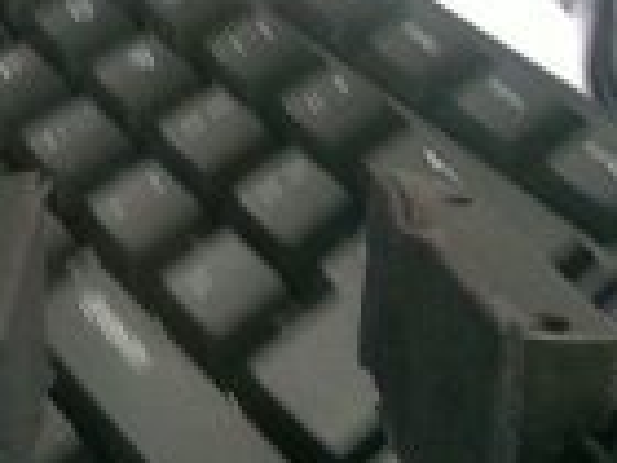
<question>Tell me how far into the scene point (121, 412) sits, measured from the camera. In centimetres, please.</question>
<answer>Its depth is about 13.1 cm.</answer>
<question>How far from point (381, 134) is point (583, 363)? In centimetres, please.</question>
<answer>About 9.4 cm apart.</answer>
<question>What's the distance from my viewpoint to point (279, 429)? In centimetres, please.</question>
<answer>Around 13.4 cm.</answer>
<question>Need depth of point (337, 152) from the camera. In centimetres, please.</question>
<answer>Roughly 16.1 cm.</answer>
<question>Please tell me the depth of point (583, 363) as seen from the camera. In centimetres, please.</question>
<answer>The camera is 7.6 cm from point (583, 363).</answer>
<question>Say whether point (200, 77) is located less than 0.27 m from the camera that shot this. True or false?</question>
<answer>true</answer>
